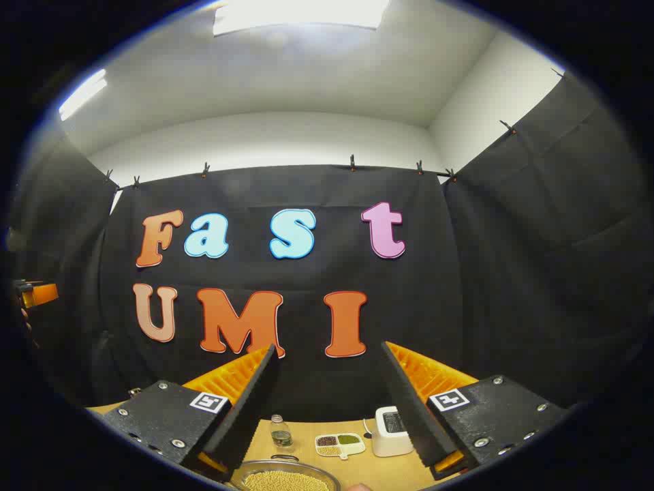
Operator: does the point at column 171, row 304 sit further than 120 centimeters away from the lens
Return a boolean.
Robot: False
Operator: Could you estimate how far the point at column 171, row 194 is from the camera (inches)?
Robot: It's roughly 33.8 inches from the lens.
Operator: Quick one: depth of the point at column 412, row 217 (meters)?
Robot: Somewhere near 0.821 meters.
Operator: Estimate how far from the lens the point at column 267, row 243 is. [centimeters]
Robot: The camera is 77.5 centimeters from the point at column 267, row 243.
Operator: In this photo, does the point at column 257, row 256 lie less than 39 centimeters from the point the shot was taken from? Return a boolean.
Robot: False
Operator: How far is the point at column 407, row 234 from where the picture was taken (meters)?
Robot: About 0.792 meters.
